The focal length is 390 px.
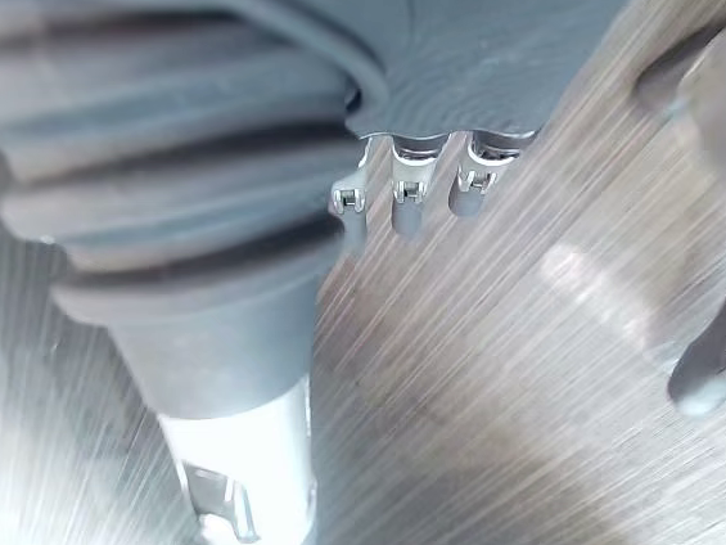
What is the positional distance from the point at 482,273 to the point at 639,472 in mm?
388

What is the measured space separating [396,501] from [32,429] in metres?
1.002

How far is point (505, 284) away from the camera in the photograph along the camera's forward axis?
557 millimetres

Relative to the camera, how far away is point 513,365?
0.590m

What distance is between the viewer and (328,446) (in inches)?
28.86

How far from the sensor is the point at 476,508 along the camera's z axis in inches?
26.99

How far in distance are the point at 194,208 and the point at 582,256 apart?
56.6 cm

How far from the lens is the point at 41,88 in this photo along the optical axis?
40 millimetres

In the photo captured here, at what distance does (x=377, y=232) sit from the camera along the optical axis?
0.579 m

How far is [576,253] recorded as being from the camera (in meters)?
0.524

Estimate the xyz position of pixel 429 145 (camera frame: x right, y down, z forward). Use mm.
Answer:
(27, -51, 162)

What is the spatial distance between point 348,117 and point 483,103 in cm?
5.2

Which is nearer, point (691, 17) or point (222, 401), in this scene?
point (222, 401)

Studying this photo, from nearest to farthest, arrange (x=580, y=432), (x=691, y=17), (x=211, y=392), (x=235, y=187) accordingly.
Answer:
(x=235, y=187) < (x=211, y=392) < (x=691, y=17) < (x=580, y=432)

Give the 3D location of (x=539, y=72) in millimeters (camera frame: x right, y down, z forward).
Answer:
(41, -47, 96)

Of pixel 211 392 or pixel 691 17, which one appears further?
pixel 691 17

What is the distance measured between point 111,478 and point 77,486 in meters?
0.152

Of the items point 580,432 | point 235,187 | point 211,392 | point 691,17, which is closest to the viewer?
point 235,187

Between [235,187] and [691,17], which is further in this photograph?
[691,17]

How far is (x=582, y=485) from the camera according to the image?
2.029ft

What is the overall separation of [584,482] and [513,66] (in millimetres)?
721

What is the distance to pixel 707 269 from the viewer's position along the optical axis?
1.614 ft

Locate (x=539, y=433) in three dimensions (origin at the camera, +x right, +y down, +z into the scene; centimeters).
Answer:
(27.4, 25.3, 61.2)
